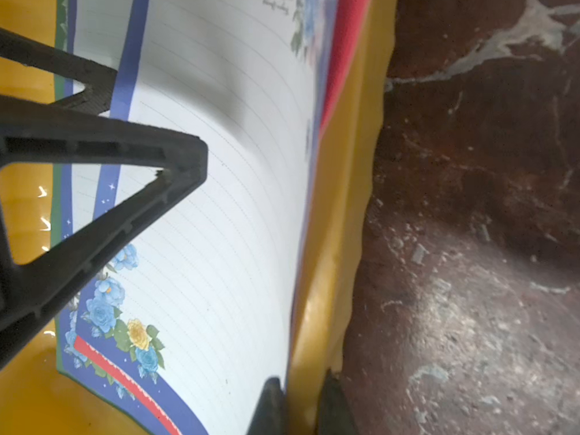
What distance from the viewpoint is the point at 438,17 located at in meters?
0.121

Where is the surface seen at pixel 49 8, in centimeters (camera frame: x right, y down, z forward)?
(-12.1, -9.8, 18.9)

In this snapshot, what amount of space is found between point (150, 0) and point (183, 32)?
0.023 m

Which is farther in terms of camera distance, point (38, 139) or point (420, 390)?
point (420, 390)

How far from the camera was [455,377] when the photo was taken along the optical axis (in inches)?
5.80

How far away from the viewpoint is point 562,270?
120mm

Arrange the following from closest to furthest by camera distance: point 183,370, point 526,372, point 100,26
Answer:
1. point 526,372
2. point 100,26
3. point 183,370

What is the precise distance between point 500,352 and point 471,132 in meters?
0.071

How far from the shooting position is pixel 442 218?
13.6 cm

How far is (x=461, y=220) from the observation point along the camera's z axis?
0.133 meters

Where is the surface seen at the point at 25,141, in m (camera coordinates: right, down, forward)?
(-0.064, -0.018, 0.095)

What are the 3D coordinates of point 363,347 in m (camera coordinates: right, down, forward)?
(0.031, 0.049, 0.165)

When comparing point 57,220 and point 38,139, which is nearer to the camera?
point 38,139

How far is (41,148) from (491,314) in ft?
0.472

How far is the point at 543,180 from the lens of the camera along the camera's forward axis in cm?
11.7

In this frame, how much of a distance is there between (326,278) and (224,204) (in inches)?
3.43

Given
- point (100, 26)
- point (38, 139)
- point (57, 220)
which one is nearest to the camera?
point (38, 139)

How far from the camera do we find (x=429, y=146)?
0.132 meters

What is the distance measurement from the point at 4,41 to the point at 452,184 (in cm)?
17.3

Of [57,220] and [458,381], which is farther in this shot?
[57,220]

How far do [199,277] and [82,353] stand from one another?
11.1 cm

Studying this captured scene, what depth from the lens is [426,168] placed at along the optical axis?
0.442 feet

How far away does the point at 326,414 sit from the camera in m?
0.084
